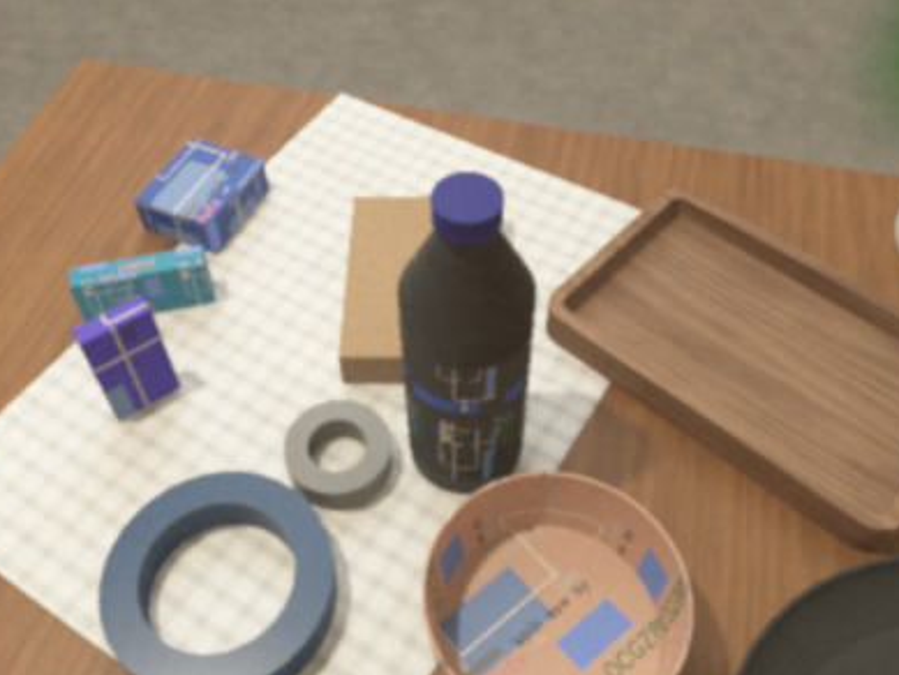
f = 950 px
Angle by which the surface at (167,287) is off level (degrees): 90
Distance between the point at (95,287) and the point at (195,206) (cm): 8.6
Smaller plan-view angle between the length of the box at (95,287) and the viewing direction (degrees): 77
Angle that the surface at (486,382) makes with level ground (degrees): 90
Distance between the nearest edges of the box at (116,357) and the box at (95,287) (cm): 4.9
